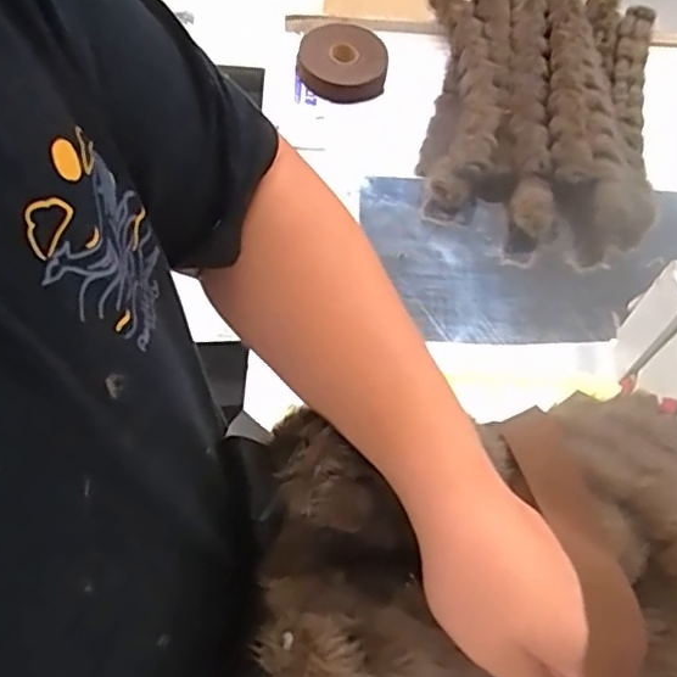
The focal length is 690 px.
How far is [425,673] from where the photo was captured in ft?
1.139

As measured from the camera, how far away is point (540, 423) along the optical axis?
450 mm

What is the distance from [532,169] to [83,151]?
652 millimetres

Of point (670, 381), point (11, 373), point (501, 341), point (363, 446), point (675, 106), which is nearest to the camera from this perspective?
point (11, 373)

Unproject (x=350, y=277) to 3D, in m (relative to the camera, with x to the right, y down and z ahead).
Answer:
(0.007, -0.035, 0.394)

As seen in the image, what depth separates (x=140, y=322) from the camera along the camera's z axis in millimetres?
304

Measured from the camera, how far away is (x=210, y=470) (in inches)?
15.41

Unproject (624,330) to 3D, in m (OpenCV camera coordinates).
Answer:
(0.241, -0.007, 0.581)

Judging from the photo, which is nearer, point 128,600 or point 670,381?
point 128,600

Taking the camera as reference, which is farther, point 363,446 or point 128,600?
point 363,446

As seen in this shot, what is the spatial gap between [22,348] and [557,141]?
71.7 centimetres

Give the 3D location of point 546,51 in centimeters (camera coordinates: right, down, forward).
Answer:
(27.5, -38.0, 90.0)

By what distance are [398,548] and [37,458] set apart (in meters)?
0.212

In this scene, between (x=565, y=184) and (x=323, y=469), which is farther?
(x=565, y=184)

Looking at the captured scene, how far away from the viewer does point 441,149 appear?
86.1 centimetres

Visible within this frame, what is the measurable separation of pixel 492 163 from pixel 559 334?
22.4 centimetres

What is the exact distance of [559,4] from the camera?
36.81 inches

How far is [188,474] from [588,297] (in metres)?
0.582

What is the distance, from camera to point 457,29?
96.3 cm

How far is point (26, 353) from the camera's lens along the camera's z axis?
241 mm

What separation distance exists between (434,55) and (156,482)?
837 millimetres

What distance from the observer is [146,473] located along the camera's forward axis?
32.2 centimetres

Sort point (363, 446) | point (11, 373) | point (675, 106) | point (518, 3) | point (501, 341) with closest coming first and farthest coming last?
point (11, 373) → point (363, 446) → point (501, 341) → point (518, 3) → point (675, 106)
